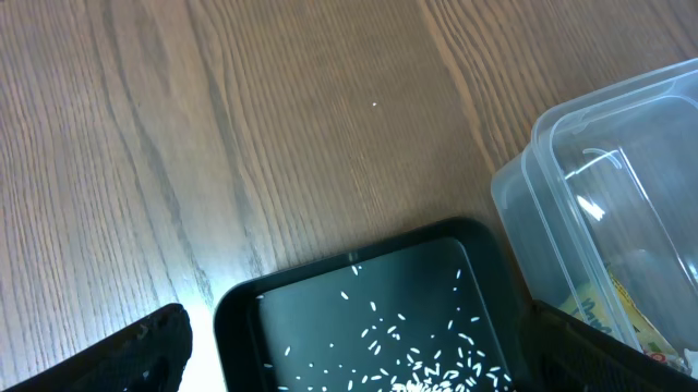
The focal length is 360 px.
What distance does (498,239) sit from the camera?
0.267m

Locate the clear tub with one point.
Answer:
[594,163]

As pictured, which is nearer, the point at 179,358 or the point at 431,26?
the point at 179,358

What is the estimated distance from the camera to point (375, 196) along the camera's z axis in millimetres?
275

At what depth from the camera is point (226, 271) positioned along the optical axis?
0.264m

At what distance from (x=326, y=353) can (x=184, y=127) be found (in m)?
0.208

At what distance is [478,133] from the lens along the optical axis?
28.4cm

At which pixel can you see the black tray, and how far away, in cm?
(326, 289), 26.0 cm

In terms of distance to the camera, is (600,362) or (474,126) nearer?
(600,362)

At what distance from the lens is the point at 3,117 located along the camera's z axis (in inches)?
11.35

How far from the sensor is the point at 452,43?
29.8 centimetres

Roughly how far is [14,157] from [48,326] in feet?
0.453

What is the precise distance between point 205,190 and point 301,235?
84mm

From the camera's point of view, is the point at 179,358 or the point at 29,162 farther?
the point at 29,162

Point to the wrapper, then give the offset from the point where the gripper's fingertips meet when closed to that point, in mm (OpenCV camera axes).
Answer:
[611, 310], offset (124, 20, 70)

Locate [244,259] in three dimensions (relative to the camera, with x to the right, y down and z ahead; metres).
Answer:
(-0.080, 0.047, 0.266)

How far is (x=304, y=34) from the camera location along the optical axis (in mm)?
300

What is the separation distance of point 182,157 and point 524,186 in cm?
24.8

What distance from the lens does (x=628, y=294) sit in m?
0.258

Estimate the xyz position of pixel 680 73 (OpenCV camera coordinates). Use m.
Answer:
(0.184, -0.069, 0.197)
